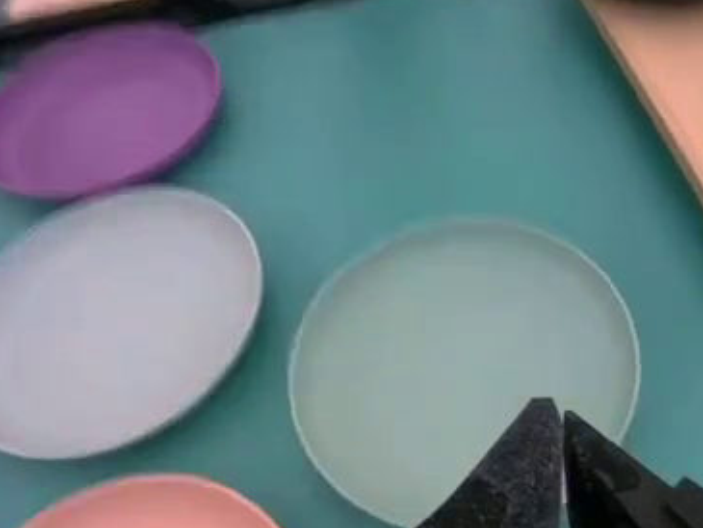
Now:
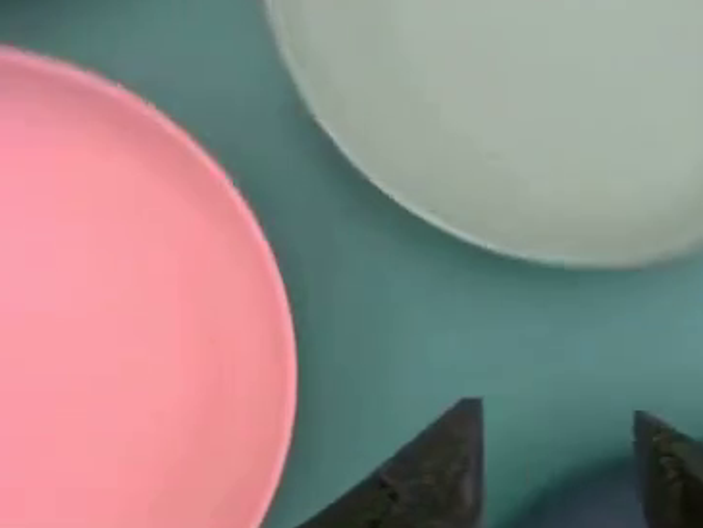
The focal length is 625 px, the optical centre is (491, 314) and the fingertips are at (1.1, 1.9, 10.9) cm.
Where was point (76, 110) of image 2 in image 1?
[178, 497]
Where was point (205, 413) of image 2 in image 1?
out of view
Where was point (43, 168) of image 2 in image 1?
out of view
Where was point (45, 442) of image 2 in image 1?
out of view
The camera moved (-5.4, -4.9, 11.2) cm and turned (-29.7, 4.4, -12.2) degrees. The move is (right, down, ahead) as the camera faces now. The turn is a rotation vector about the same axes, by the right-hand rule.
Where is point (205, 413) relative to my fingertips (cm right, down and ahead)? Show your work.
In image 1: out of view, so can't triangulate
Depth ~ 20.3 cm
Right of the camera = (x - centre x) * depth / focal length = (205 - 491) * 20.3 / 625 = -9.3 cm
Down from the camera = (y - centre y) * depth / focal length = (413 - 314) * 20.3 / 625 = 3.2 cm
From the fingertips = (right, down, depth) - fingertips = (-9.3, 3.2, 20.3) - (1.1, 1.9, 10.9) = (-10.4, 1.3, 9.4) cm
Would closing now pinch that exact spot? no
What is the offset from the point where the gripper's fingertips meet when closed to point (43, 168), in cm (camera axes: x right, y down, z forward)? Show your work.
In image 1: out of view, so can't triangulate
Depth ~ 19.9 cm
Right of the camera = (x - centre x) * depth / focal length = (43 - 491) * 19.9 / 625 = -14.3 cm
Down from the camera = (y - centre y) * depth / focal length = (168 - 314) * 19.9 / 625 = -4.6 cm
From the fingertips = (right, down, depth) - fingertips = (-14.3, -4.6, 19.9) - (1.1, 1.9, 10.9) = (-15.4, -6.5, 9.0) cm
Would closing now pinch that exact spot? no
